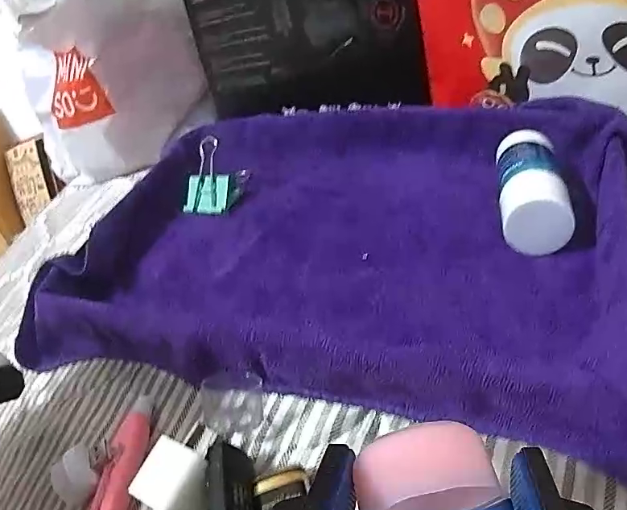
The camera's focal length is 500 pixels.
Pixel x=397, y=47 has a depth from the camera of 0.347 m.
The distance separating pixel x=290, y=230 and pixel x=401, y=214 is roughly 0.069 m.
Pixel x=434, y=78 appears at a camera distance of 0.335 m.
